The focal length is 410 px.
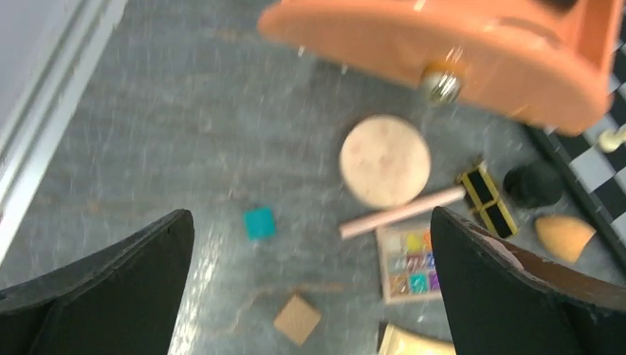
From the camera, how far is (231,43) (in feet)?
1.358

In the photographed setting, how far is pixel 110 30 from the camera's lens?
1.319 ft

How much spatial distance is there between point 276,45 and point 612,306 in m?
0.398

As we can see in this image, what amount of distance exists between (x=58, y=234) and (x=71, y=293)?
1.107 ft

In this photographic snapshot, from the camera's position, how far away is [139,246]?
106 mm

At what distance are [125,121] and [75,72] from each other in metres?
0.071

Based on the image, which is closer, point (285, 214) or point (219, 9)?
point (285, 214)

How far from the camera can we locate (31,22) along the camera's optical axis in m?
0.404

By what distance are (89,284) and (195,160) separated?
31.4 centimetres

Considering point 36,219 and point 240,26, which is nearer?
point 36,219

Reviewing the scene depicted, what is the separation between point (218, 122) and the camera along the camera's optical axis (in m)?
0.397

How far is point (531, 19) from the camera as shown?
10.11 inches

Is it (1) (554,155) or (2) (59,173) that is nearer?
(2) (59,173)

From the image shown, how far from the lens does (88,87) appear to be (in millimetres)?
389

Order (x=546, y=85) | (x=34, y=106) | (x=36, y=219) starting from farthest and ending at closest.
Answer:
(x=34, y=106) > (x=36, y=219) > (x=546, y=85)

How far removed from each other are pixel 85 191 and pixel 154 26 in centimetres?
17.5

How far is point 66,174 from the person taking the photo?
0.372 metres

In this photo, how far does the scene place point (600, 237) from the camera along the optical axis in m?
0.418

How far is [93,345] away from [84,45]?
0.399 meters

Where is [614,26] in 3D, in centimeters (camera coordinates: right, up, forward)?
(17.8, 8.9, 23.6)

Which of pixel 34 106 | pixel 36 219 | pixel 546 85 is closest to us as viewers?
pixel 546 85

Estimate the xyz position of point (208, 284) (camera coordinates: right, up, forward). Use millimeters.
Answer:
(-94, -95, 369)

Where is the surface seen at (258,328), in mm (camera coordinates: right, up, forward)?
(-48, -134, 367)
